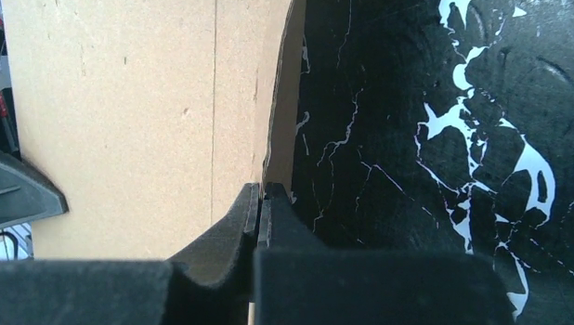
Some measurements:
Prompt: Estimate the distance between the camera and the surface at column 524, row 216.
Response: approx. 5.8 inches

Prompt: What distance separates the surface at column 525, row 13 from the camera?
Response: approx. 5.3 inches

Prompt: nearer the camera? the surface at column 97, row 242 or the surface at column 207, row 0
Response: the surface at column 207, row 0

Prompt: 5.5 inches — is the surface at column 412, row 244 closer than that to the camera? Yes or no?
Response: no

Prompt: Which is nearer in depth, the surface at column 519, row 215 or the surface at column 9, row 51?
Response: the surface at column 519, row 215

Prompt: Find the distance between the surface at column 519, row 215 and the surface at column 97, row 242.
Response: approx. 9.3 inches

